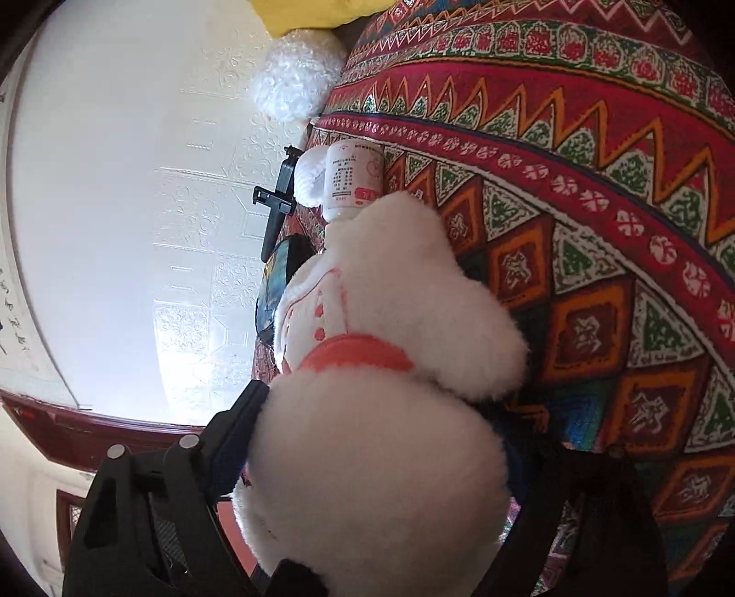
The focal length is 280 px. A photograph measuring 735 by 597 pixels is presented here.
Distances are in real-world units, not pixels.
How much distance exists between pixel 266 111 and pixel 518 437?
58.1cm

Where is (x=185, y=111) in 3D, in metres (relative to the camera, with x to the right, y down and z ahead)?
(-0.366, -0.397, 0.395)

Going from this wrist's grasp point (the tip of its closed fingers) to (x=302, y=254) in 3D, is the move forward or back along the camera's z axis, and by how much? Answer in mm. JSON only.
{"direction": "forward", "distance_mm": 213}

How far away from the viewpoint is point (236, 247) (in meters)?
0.636

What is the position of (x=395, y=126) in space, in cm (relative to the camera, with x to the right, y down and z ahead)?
(2.4, -13.8, 18.8)

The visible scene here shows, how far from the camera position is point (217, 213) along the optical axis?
56.6cm

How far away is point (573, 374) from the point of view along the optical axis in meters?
0.076

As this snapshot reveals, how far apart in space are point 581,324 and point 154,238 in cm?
75.5

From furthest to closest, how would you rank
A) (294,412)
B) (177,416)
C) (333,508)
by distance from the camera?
(177,416)
(294,412)
(333,508)

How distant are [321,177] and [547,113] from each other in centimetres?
22.0

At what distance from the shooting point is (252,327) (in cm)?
80.3

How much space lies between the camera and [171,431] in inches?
37.83

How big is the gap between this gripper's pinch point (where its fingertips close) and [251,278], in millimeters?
654

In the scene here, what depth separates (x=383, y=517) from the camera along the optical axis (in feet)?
0.200

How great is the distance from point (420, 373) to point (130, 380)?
1119 millimetres

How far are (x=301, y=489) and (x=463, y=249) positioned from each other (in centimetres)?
12.1

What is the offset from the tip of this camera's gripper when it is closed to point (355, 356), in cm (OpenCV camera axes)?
(-0.4, -1.9, -3.2)

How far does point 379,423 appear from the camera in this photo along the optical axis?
0.250 ft

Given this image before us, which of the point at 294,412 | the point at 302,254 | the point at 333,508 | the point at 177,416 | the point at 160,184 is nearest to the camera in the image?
the point at 333,508

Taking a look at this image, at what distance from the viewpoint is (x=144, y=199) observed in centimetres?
46.9

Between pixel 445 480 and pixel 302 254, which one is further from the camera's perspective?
pixel 302 254

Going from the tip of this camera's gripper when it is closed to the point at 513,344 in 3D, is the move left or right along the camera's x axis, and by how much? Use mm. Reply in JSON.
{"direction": "right", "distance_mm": 46}

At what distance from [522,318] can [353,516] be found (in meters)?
0.091

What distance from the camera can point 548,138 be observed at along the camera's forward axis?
3.20 inches

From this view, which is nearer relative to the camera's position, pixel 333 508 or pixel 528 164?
pixel 333 508

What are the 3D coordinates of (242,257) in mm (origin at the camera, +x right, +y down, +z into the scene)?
(-303, -117, 659)

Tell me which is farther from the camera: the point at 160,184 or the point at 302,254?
the point at 160,184
